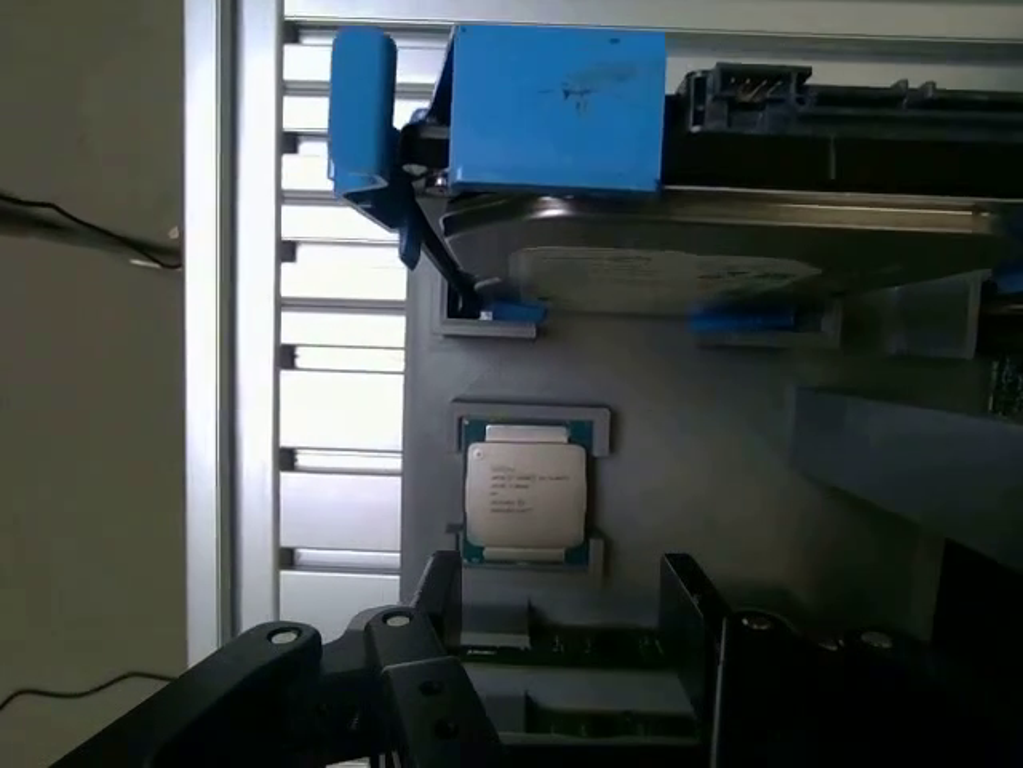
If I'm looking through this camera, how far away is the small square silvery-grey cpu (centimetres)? Approximately 21.5 centimetres.
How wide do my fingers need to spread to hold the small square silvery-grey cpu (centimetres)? Probably around 4.1 centimetres.
